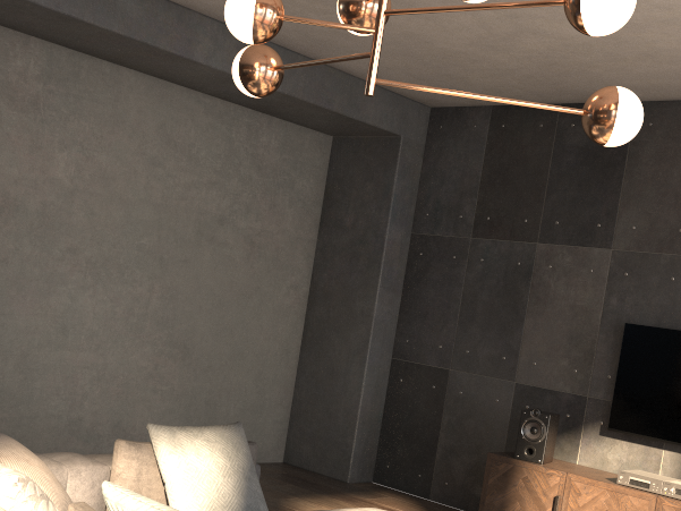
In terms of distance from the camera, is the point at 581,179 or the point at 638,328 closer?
the point at 638,328

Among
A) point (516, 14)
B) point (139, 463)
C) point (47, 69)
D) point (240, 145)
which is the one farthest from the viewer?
point (240, 145)

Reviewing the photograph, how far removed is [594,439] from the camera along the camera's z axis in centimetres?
679

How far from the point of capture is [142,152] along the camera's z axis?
702 centimetres

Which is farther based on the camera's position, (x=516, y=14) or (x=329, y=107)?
(x=329, y=107)

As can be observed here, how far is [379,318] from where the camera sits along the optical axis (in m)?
7.89

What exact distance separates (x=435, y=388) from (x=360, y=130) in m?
2.09

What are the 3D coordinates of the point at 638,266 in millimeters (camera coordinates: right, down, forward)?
(1989, 81, 6768)

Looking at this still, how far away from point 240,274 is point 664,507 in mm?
3555

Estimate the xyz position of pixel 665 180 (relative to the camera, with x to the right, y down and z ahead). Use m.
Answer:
(2.14, -0.49, 6.73)

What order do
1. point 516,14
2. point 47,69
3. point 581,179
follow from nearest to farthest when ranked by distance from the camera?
point 516,14, point 47,69, point 581,179

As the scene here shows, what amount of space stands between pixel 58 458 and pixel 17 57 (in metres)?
3.17

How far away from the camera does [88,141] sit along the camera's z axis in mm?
6692

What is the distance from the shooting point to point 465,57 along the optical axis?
21.3ft

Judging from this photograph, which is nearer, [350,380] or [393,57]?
[393,57]

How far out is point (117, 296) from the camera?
22.8 feet

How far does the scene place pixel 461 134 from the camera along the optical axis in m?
7.91

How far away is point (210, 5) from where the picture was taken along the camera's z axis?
20.2 feet

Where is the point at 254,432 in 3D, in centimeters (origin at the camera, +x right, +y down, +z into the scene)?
(-70, 143, 802)

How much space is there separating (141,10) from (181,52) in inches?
14.7

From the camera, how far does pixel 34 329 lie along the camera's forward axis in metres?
6.48

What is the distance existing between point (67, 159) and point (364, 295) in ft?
8.48

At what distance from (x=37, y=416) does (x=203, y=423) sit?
145 centimetres
